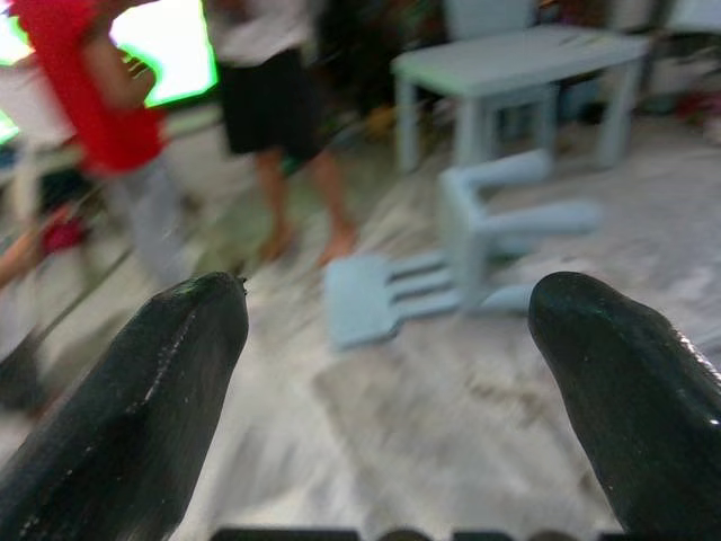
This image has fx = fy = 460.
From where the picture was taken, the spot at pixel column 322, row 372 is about 109.9 cm away.
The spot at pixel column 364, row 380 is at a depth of 107.0 cm.
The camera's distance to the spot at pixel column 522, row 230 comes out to 99.7 cm.
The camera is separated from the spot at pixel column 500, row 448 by 91.2 cm.
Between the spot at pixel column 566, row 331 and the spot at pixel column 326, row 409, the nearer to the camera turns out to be the spot at pixel column 566, row 331.
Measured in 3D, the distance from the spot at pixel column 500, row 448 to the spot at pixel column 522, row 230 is 45.4 cm.
